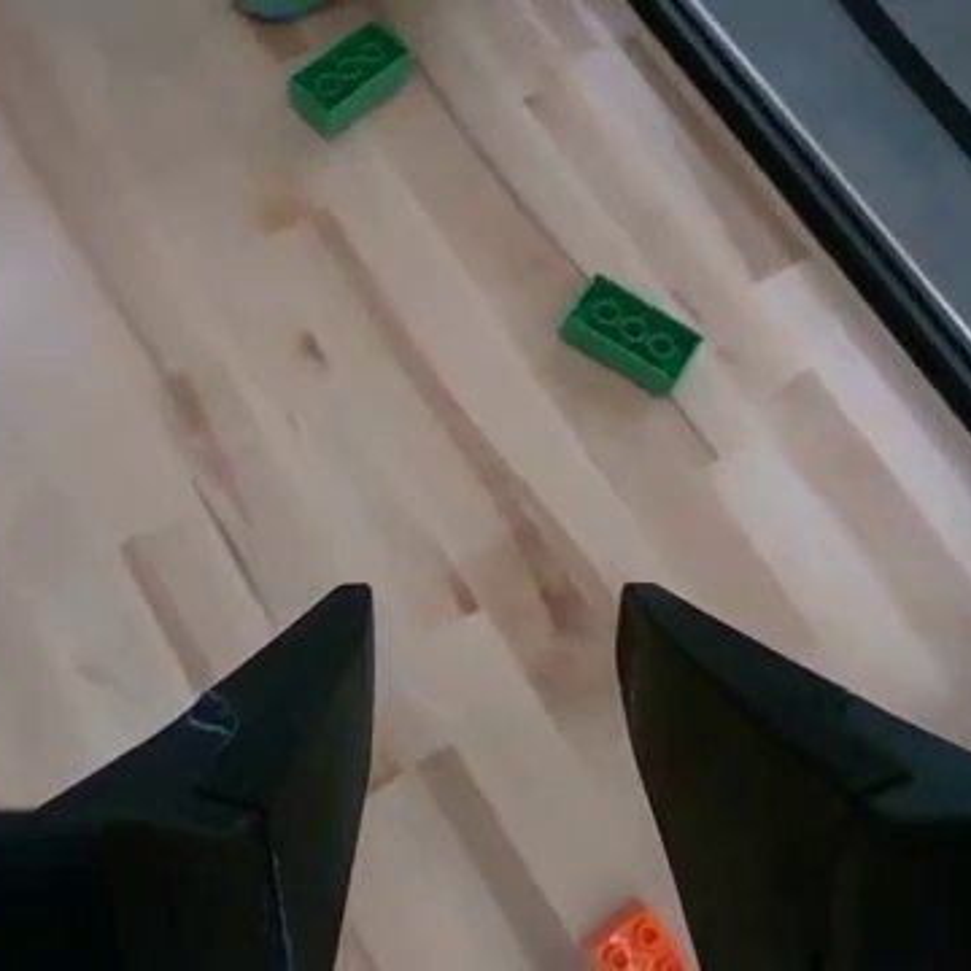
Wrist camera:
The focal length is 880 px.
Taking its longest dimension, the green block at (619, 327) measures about 6 centimeters.
